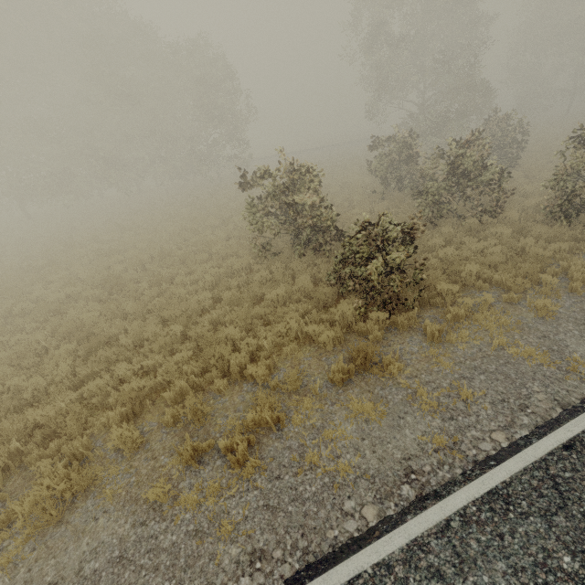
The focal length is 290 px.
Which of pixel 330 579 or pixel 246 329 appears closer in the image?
pixel 330 579

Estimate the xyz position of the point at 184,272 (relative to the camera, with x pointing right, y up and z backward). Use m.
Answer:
(-4.32, 0.78, -11.66)

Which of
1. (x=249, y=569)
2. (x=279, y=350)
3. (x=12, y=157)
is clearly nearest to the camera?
(x=249, y=569)

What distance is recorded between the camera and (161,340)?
7.47 meters

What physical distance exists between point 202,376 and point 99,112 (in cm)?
2757

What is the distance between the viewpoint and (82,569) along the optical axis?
384 cm

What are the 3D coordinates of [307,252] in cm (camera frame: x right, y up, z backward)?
(56, 149, -1095)

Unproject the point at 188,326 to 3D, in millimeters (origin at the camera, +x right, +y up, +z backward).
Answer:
(-2926, -967, -8250)

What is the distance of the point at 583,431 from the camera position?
167 inches

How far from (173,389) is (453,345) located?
20.0 feet

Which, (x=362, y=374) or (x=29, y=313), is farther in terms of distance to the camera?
(x=29, y=313)

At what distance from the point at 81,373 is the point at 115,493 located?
363cm

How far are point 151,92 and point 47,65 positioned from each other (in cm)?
776

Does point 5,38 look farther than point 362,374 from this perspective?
Yes

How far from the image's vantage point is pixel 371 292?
7.52 m

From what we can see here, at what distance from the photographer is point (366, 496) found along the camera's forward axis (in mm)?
4086

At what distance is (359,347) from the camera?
19.4ft

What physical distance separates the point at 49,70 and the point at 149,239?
68.5 ft

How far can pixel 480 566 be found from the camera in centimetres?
319

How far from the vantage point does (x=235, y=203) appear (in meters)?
20.8

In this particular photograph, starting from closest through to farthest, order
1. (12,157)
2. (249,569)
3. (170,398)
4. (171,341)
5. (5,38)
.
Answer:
1. (249,569)
2. (170,398)
3. (171,341)
4. (5,38)
5. (12,157)

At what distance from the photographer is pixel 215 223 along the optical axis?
17047 millimetres
